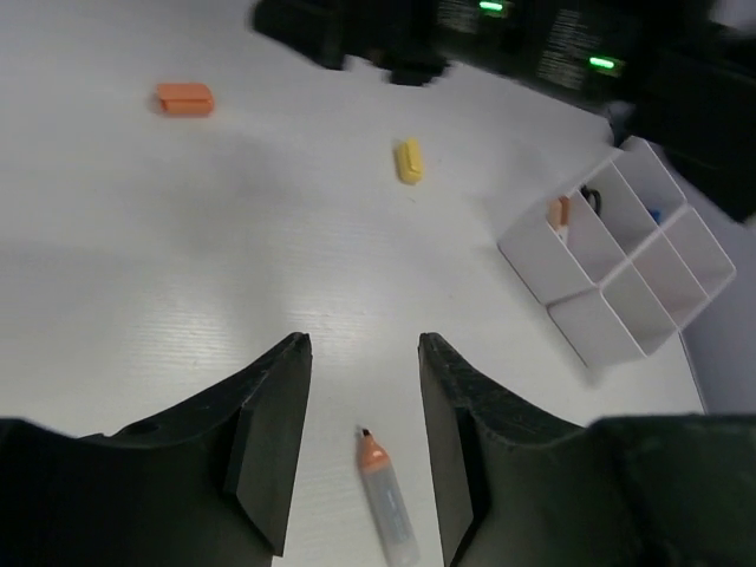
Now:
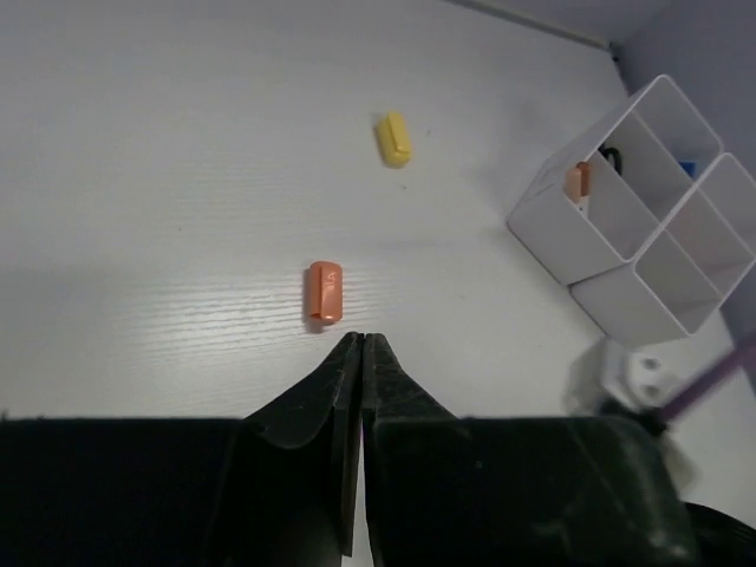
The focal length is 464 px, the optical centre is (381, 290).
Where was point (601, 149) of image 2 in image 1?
[583, 190]
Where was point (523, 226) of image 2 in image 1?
[511, 247]
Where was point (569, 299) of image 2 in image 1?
[546, 316]
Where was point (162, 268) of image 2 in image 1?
[213, 231]
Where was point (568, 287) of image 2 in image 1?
[546, 307]
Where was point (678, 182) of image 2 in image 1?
[646, 225]
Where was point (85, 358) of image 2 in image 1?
[148, 287]
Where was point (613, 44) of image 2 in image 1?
[611, 113]
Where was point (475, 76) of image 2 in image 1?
[484, 121]
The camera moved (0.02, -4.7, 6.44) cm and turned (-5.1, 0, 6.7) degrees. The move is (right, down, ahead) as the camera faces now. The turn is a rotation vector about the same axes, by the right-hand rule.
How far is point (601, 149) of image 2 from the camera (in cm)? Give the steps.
Match in image 1: (583, 190)
Lens distortion: small
Corrected for the turn = (583, 190) rotated by (5.1, 0, -6.7) degrees = (572, 122)
Shift in x = 572 - 601 = -29 px
Pixels from centre = 572 - 381 = 191 px
Depth = (focal length × move right - pixels from centre × move ahead) / shift = (464 × 0.02 - 191 × 6.44) / (-29) = (9.28 - 1230.04) / (-29) = -1220.76 / (-29) = 42.1 cm
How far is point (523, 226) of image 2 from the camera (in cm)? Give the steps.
Match in image 1: (511, 247)
Lens distortion: small
Corrected for the turn = (511, 247) rotated by (5.1, 0, -6.7) degrees = (504, 190)
Shift in y = 190 - 226 = -36 px
Pixels from centre = 190 - 290 = -100 px
Depth = (focal length × move down - pixels from centre × move ahead) / shift = (464 × (-4.7) - (-100) × 6.44) / (-36) = (-2180.8 - (-644)) / (-36) = -1536.8 / (-36) = 42.7 cm
